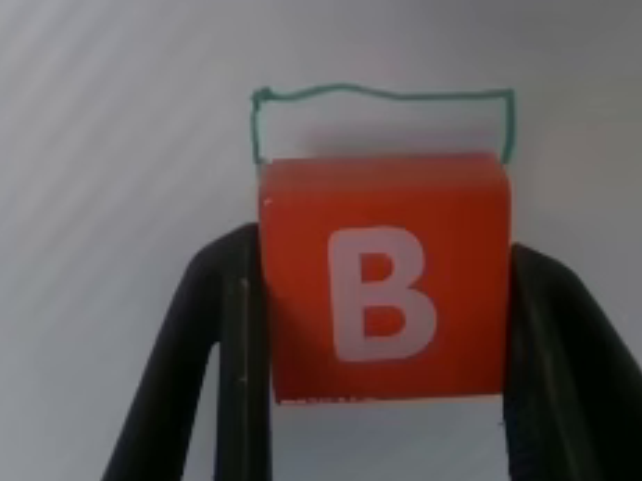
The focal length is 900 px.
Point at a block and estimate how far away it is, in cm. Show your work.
Pixel: (382, 226)
Edges: (267, 281), (506, 274)
Span in pixels = √((506 − 267)² + (281 − 274)²) = 239 px
True span ≈ 2.9 cm
Depth = focal length × true span / span in pixels = 900 × 2.9 / 239 = 10.9 cm
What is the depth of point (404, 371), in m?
0.114
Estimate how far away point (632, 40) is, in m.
0.134
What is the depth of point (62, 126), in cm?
13.7
